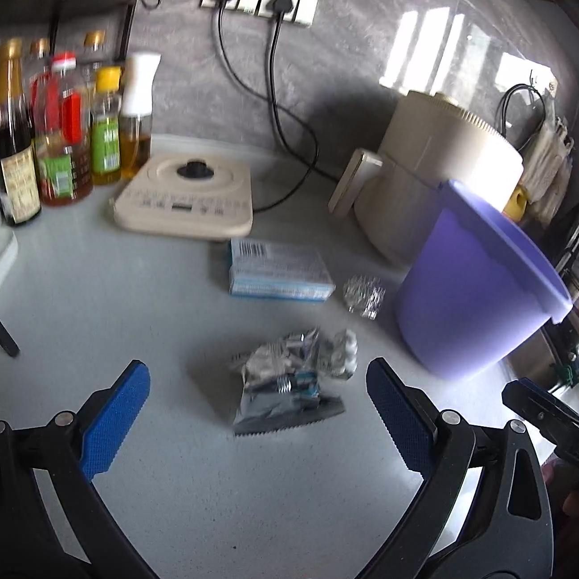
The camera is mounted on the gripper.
Prompt: Do you think the crumpled silver wrapper or the foil ball is closer to the camera? Reply in plain English.
Response: In this photo, of the crumpled silver wrapper and the foil ball, the one closer to the camera is the crumpled silver wrapper.

Prompt: Give the 3D distance separating the purple bucket at (475, 294) and the white appliance at (435, 178). Measure in cm. Reply in plain English.
Response: The real-world distance between the purple bucket and the white appliance is approximately 17.4cm.

Prompt: What's the real length of the blue-white packet, longest dimension? Measure in cm. Reply in plain English.
Response: From one end to the other, the blue-white packet is roughly 10.6cm.

Prompt: Which is at less depth: the purple bucket or the cream scale? Reply in plain English.
Response: The nearer to the camera, of the purple bucket and the cream scale, is the purple bucket.

